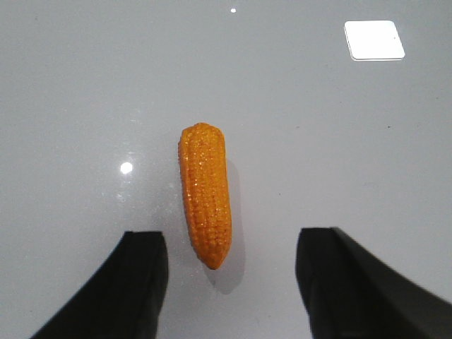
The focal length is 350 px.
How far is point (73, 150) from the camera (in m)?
0.366
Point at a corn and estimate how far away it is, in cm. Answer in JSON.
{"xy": [201, 145], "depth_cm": 31.9}
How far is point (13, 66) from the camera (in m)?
0.424
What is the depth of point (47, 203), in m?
0.337
